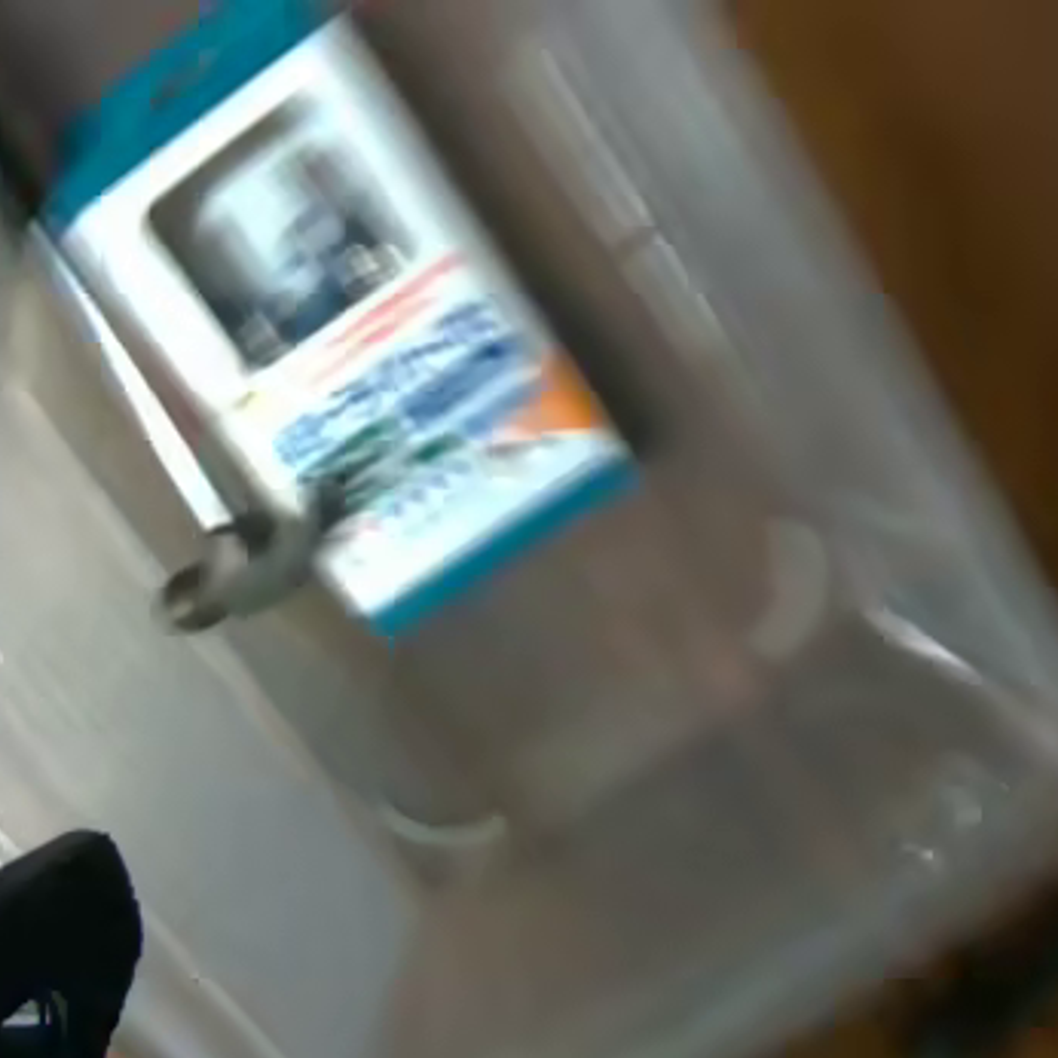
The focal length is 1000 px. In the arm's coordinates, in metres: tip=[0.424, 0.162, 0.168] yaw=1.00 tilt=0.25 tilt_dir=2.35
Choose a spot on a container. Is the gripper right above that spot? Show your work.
Container: at (756, 707)
Going straight down, the gripper lands at: (547, 551)
Error right in the image: about 0.060 m
Error up in the image: about -0.046 m
Image right, in the arm's axes = (cos(yaw), sin(yaw)) = (cos(1.00), sin(1.00)) = (0.540, 0.841)
Image up, in the arm's axes = (-sin(yaw), cos(yaw)) = (-0.841, 0.540)
Move = error right * image right + error up * image up = 0.060 * (0.540, 0.841) + (-0.046) * (-0.841, 0.540) = (0.071, 0.026) m
New position = tip + move = (0.424, 0.162) + (0.071, 0.026) = (0.495, 0.188) m
Length of the move = sqrt(0.071^2 + 0.026^2) = 0.076 m
Lined up (within 0.02 m)? 0.076 >= 0.02, so no
